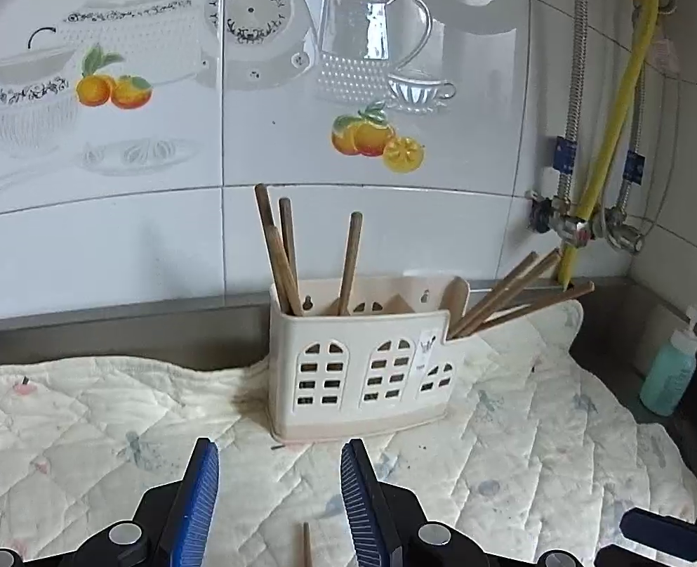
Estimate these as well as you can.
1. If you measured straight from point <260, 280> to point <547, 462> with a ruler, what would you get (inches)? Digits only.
13.9
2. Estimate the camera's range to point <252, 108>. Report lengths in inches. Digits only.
13.8
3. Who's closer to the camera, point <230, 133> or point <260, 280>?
point <230, 133>
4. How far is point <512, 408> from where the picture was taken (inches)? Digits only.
18.5
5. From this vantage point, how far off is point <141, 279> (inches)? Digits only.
14.8
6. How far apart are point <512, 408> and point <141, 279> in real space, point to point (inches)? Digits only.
16.8
